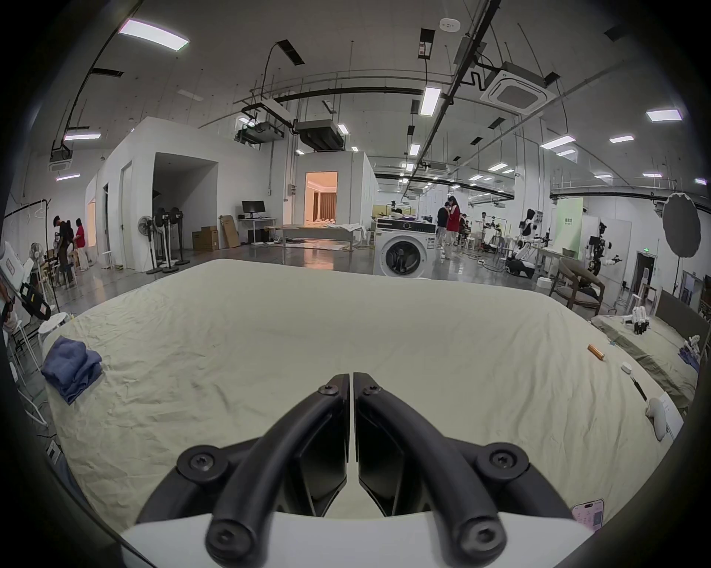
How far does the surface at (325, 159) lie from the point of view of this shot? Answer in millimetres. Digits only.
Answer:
6291
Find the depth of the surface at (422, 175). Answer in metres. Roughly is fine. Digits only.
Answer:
7.30
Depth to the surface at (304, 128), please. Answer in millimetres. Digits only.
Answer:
4718
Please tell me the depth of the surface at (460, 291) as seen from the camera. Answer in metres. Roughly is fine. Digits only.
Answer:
0.83
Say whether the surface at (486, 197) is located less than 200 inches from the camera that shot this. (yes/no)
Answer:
no
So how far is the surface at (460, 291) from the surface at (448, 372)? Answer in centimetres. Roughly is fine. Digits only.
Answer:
56
